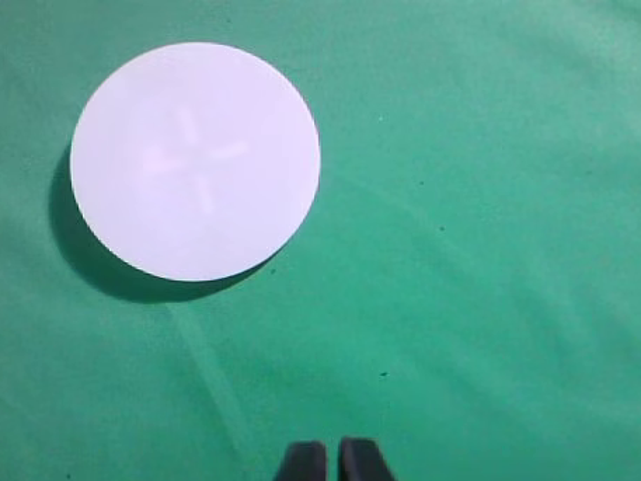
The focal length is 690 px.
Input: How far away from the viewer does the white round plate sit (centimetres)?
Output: 33.1 cm
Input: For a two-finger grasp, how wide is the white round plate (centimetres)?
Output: 12.0 cm
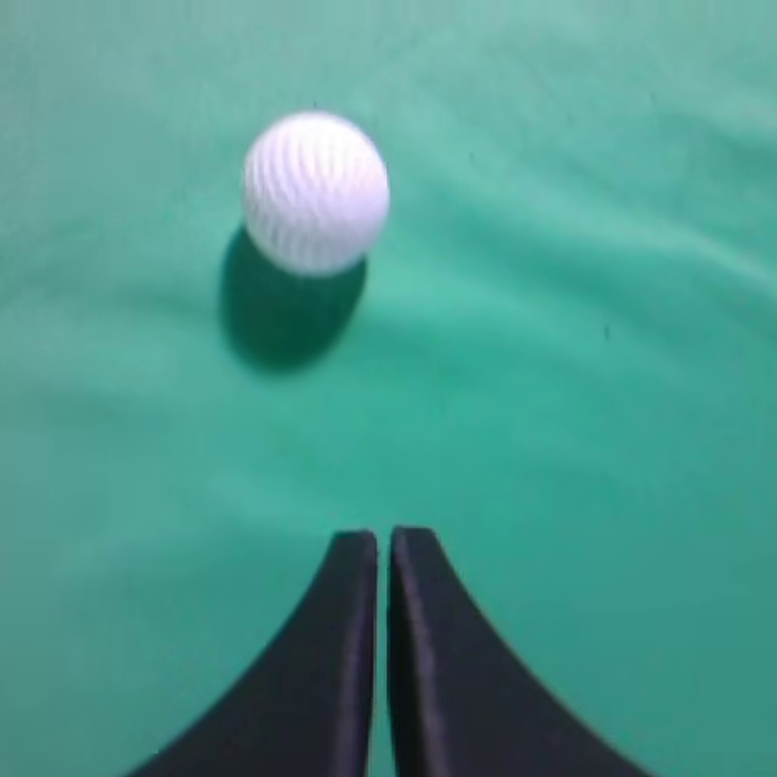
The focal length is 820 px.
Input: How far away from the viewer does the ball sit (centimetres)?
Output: 20.8 cm
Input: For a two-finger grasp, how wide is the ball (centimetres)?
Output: 3.7 cm
